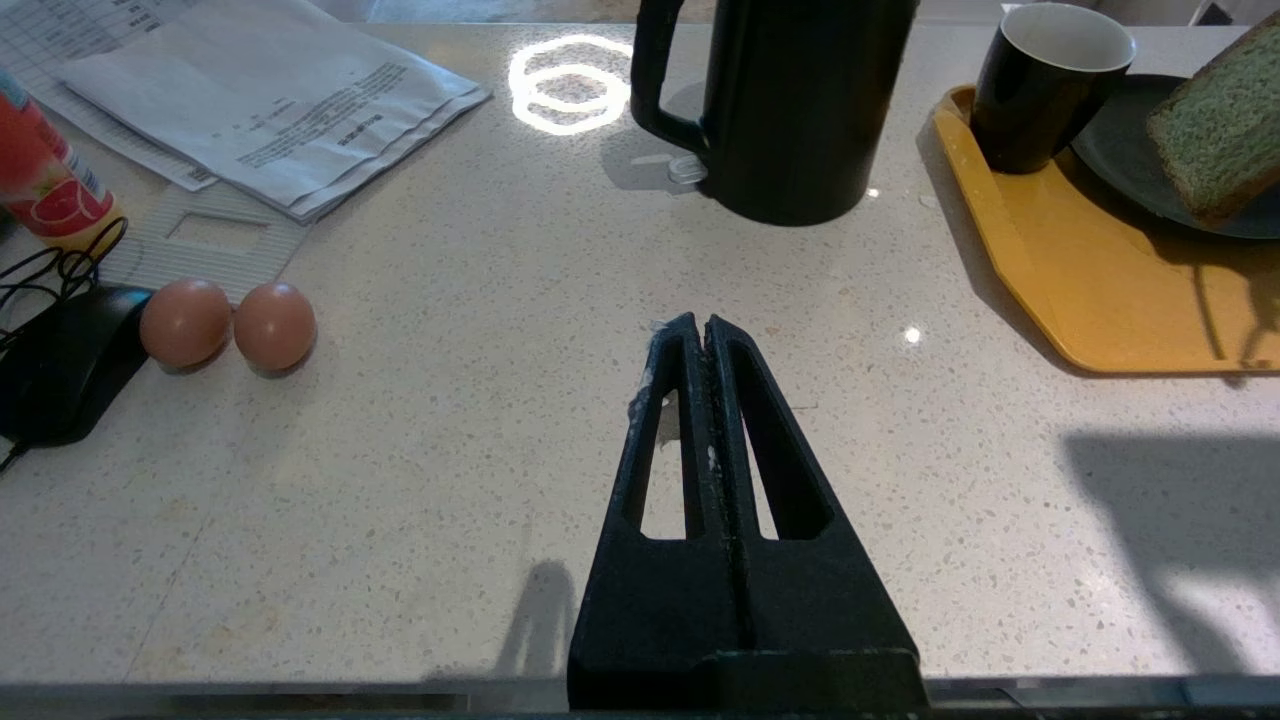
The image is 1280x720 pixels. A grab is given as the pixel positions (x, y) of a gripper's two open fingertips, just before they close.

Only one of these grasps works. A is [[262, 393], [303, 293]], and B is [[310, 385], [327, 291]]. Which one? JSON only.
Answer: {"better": "A", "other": "slips"}

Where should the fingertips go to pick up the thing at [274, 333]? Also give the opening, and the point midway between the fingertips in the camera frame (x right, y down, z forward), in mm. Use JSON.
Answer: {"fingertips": [[221, 354], [339, 347]], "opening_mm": 72, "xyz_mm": [-225, -11, 404]}

